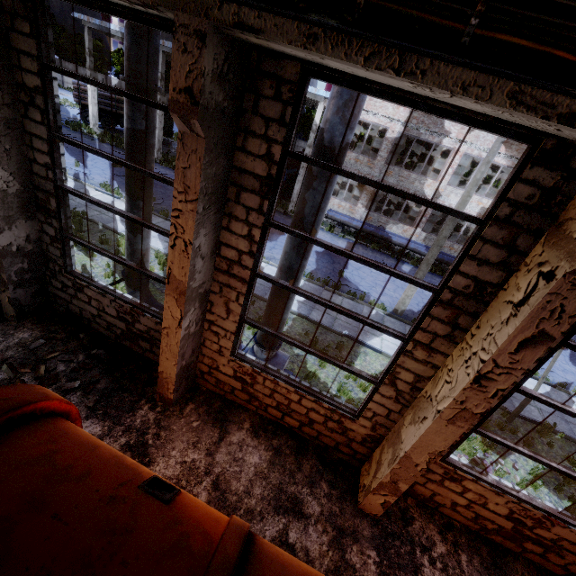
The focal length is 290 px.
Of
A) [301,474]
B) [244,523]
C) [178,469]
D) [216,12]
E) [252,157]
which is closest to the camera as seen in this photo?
[216,12]

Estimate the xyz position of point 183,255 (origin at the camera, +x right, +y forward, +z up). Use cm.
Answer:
(-160, 441, 50)

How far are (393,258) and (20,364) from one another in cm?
1997

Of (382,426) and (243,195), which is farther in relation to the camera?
(382,426)

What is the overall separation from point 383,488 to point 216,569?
3.38 metres

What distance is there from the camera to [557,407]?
4.29 metres

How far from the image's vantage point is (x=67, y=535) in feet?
8.71

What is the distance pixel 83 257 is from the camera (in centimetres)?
1049

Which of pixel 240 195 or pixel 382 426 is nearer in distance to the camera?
pixel 240 195

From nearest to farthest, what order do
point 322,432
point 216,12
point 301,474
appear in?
point 216,12 < point 301,474 < point 322,432

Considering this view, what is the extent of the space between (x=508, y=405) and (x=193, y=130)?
12869 millimetres

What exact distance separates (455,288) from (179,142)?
4.21m

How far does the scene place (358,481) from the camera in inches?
234

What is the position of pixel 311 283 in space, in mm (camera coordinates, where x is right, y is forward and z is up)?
(1147, 13852, 238)

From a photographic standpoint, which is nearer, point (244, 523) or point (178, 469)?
point (244, 523)

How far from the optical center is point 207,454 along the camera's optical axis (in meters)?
5.53

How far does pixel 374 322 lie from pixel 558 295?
231cm

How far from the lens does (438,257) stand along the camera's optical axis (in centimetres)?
2017

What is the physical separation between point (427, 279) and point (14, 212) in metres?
19.7

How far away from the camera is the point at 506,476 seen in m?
7.72

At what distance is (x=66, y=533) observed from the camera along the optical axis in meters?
2.67

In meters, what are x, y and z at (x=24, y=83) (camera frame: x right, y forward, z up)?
(-4.61, 5.04, 3.59)

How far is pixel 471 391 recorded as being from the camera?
3.75 m
